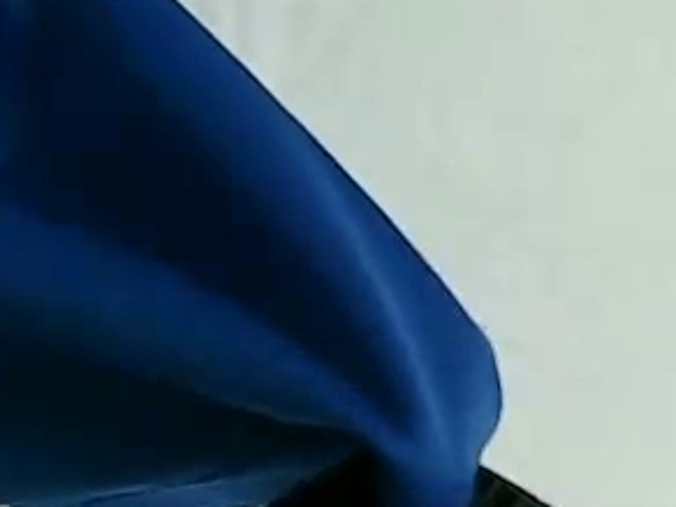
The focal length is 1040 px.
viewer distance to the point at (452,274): 21.9 cm
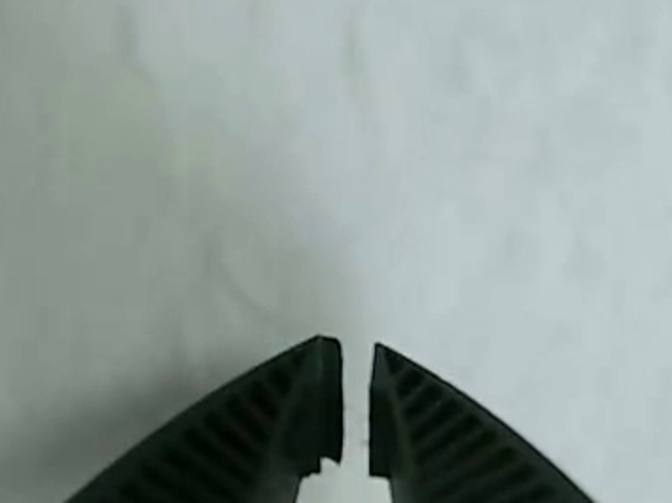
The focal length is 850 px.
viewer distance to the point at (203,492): 9.9 cm
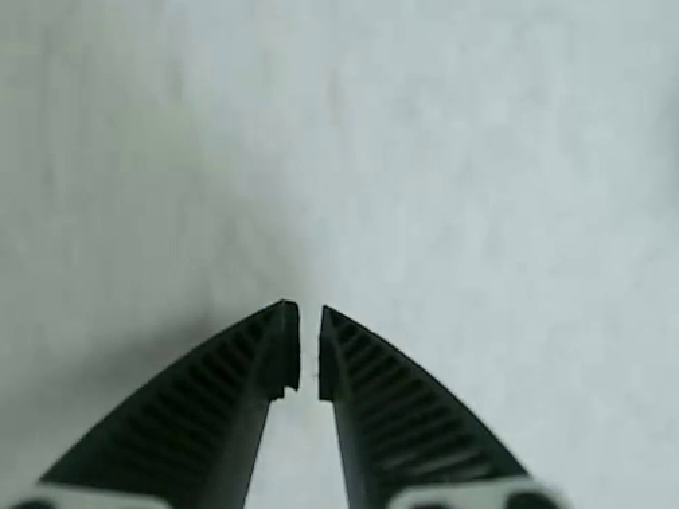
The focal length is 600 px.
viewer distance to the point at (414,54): 14.1 cm
